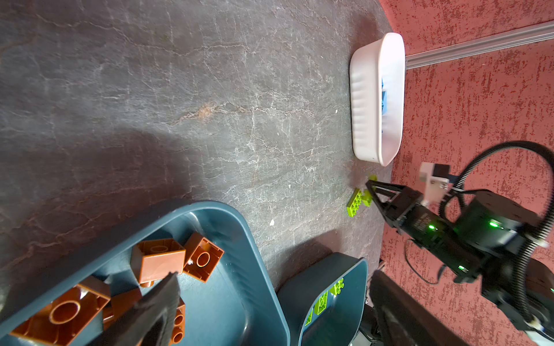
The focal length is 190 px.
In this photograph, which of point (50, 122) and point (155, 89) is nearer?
point (50, 122)

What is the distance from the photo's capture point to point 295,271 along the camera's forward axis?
0.344 m

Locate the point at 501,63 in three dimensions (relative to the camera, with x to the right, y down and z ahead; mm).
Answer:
(682, -305, 584)

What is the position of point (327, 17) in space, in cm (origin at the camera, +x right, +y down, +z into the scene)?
(9.0, -24.5, 32.9)

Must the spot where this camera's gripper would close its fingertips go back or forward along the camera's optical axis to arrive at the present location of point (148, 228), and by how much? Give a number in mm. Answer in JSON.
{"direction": "forward", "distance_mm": 20}

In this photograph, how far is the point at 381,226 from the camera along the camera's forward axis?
0.693 metres

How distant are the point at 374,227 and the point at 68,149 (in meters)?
0.715

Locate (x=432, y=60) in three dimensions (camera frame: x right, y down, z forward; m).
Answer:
(0.558, -0.370, 0.687)

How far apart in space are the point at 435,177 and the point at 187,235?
1.411ft

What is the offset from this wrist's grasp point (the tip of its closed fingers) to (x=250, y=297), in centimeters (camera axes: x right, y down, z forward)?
(-3.0, 9.8, 15.3)

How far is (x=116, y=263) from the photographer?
15.7 centimetres

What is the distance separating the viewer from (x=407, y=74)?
75.4 cm

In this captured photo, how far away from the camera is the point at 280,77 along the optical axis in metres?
0.269

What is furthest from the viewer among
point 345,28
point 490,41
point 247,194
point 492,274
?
point 490,41

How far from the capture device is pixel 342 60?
1.237 feet

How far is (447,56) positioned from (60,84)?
952 millimetres

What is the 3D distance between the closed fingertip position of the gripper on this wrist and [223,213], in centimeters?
7.9

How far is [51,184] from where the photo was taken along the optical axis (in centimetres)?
13.0

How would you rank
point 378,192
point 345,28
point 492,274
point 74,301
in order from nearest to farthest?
point 74,301 → point 492,274 → point 345,28 → point 378,192

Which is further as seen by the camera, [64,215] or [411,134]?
[411,134]

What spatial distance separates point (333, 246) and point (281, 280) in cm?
17.2

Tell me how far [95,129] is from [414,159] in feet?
2.887

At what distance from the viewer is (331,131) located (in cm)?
37.8

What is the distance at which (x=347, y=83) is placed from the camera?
0.403 meters

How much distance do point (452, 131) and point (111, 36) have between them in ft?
2.914

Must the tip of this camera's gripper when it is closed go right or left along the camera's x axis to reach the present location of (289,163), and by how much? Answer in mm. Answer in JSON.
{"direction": "right", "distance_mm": 24}

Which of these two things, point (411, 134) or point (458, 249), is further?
point (411, 134)
